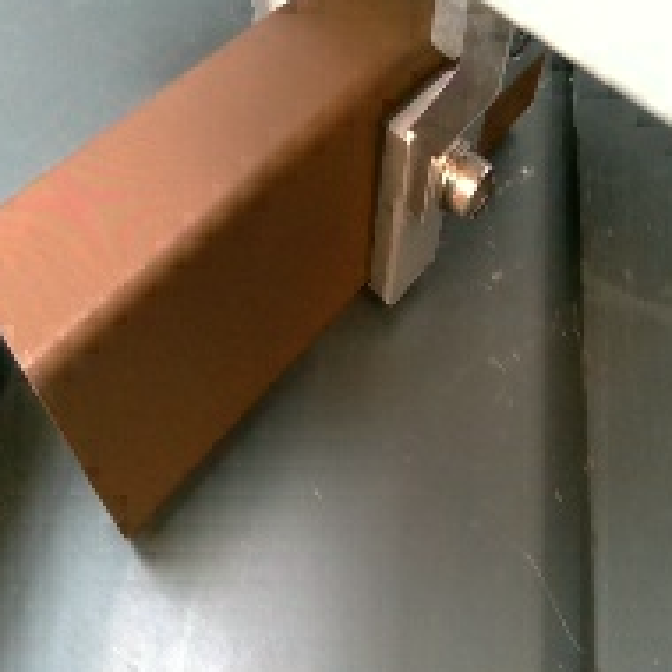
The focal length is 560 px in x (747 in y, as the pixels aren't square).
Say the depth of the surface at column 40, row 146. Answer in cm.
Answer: 17.0 cm
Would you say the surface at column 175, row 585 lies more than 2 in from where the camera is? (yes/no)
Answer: Yes
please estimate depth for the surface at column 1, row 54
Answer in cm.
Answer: 19.0 cm
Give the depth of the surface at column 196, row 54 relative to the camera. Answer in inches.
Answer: 7.6 in
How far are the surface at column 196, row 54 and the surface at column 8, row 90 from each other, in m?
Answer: 0.064 m
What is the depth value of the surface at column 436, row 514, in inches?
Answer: 4.8 in
